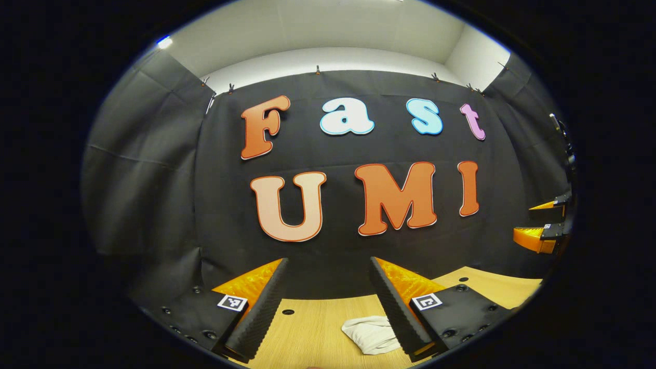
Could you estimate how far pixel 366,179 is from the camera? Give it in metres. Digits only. 0.326
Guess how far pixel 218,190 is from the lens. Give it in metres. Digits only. 0.355
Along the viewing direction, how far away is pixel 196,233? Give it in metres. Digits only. 0.332
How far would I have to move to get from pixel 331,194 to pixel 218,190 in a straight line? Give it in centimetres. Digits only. 28.6
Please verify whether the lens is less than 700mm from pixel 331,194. Yes
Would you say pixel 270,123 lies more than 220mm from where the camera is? Yes
